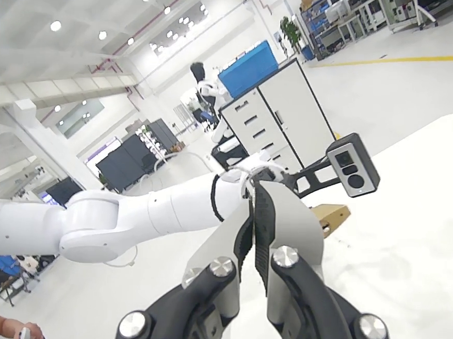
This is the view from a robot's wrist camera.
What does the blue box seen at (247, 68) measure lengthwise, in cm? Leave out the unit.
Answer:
44.7
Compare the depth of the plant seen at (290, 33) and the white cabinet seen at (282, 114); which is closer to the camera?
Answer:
white cabinet
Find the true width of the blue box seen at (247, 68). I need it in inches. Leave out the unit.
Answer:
9.2
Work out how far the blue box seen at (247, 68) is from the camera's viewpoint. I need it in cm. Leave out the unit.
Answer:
188.4
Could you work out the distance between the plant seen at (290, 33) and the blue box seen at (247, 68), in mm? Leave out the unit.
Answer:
4928
